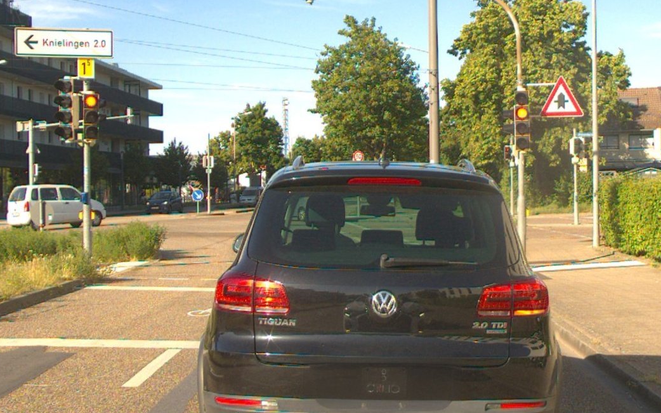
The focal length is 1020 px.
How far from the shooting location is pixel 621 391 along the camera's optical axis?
26.2ft

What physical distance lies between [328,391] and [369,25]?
66085 millimetres

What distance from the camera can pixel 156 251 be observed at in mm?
22532

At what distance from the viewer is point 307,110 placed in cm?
6996

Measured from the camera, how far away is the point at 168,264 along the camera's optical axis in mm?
20903

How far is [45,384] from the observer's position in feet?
26.9

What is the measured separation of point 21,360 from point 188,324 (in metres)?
2.71

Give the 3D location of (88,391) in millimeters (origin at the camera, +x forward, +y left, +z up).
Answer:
(7929, 1821, -1326)

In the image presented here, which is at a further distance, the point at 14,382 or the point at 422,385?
the point at 14,382

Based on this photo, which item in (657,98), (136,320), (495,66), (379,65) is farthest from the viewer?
(657,98)

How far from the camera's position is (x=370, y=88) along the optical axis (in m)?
66.7

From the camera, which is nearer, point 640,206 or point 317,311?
point 317,311

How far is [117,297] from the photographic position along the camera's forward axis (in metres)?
14.5

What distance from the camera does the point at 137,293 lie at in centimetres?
1511

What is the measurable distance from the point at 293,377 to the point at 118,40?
15910 millimetres

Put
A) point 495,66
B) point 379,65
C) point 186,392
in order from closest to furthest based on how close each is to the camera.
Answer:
point 186,392, point 495,66, point 379,65

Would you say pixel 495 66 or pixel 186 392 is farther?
pixel 495 66

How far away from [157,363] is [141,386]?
1.02 m

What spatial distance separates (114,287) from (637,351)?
9225 millimetres

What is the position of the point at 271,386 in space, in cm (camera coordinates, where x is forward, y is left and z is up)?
(464, 26, -77)

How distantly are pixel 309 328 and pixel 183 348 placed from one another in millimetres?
5577

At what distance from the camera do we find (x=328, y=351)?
15.2 feet

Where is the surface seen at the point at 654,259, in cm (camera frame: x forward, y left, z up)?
(1835, -589, -93)
